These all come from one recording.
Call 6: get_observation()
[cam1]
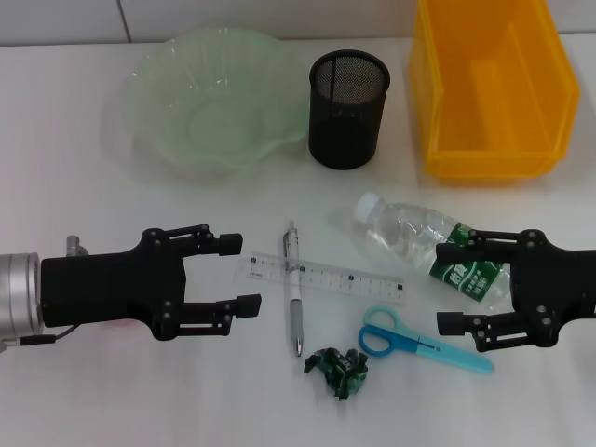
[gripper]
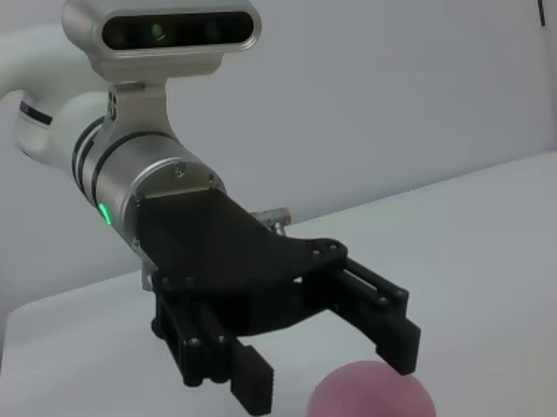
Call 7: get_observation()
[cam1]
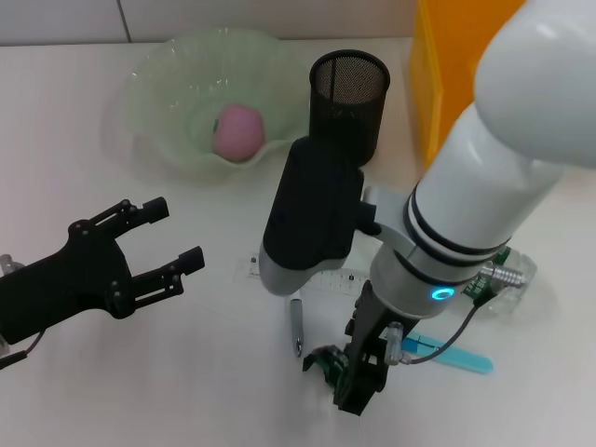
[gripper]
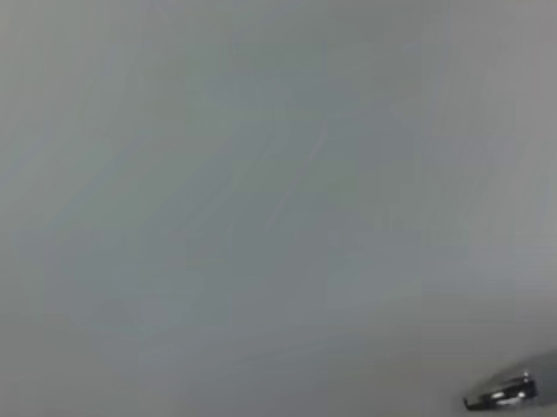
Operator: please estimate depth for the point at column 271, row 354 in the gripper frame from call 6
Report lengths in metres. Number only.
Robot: 0.625
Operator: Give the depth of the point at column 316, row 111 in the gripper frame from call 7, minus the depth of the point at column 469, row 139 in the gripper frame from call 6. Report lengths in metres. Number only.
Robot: -0.725
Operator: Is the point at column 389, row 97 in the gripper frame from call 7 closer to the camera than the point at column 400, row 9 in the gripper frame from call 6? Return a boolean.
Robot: true
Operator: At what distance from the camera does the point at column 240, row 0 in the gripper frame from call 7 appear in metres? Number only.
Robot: 0.236
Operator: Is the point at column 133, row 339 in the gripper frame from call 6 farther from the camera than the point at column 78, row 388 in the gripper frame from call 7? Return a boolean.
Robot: true
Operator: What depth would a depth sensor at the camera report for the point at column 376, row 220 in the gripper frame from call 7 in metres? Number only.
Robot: 0.223
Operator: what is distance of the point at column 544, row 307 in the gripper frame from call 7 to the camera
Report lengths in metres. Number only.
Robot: 0.216
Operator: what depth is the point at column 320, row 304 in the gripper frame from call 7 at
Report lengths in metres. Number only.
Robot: 0.219
